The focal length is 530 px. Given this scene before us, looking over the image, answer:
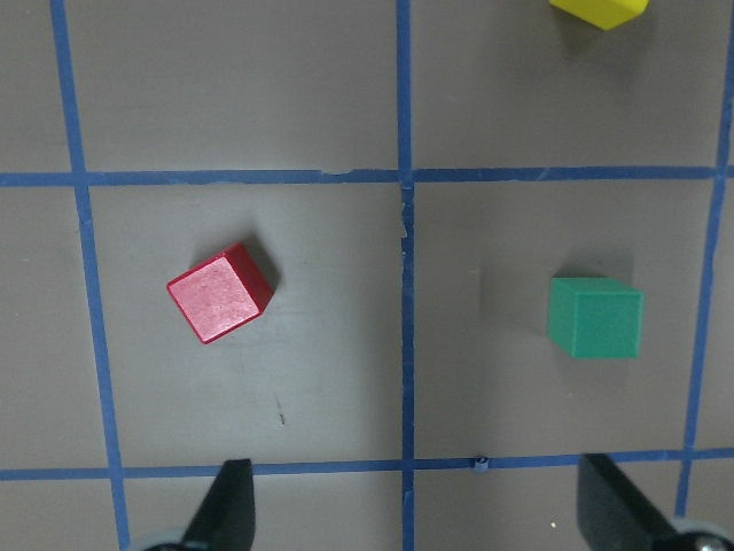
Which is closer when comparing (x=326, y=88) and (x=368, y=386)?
(x=326, y=88)

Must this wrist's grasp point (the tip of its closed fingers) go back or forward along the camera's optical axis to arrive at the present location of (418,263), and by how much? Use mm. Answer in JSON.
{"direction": "forward", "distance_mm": 252}

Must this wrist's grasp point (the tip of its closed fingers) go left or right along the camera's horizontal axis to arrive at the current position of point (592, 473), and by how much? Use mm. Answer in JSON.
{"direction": "right", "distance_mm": 44}

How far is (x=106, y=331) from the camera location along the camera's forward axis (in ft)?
1.36

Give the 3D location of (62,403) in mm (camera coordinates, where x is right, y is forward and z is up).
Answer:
(-247, 426, -101)

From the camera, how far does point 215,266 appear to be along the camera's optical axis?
14.03 inches

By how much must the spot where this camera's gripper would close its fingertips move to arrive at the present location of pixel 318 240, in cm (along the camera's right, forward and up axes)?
(-5.2, 24.6, 8.6)

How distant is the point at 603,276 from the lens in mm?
420

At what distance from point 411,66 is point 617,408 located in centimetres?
32.2

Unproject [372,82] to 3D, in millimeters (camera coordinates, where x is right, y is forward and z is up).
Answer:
(1, 383, 141)

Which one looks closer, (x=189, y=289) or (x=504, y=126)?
(x=189, y=289)

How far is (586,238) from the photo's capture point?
1.355 ft

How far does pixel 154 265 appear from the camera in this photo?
1.332 ft

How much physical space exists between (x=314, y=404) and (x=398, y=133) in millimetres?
224

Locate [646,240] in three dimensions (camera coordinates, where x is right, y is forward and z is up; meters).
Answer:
(0.216, 0.415, 0.029)

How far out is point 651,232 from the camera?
414 mm

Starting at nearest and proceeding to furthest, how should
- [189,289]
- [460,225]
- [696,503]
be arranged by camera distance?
[189,289]
[460,225]
[696,503]

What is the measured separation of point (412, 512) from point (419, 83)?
0.35 meters

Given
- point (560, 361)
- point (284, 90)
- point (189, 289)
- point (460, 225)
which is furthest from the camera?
point (560, 361)

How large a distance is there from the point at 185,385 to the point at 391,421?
0.557ft

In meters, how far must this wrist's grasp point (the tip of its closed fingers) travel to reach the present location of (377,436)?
0.29

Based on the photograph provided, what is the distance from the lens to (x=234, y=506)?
127 millimetres

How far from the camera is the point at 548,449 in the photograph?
450 mm

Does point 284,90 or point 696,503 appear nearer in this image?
point 284,90

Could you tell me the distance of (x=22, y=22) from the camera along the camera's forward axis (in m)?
0.37

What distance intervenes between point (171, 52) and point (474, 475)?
40.7 cm

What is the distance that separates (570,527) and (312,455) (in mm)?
237
